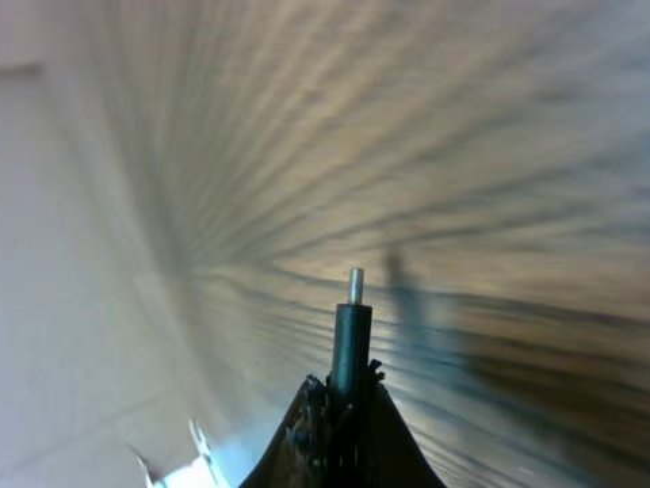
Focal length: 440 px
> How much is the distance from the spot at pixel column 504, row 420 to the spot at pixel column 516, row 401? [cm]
0.8 centimeters
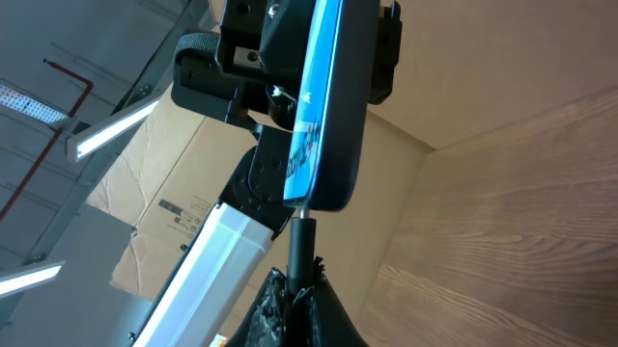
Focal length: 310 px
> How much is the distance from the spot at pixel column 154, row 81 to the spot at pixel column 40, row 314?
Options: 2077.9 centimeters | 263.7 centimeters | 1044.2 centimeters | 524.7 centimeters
263.7 centimeters
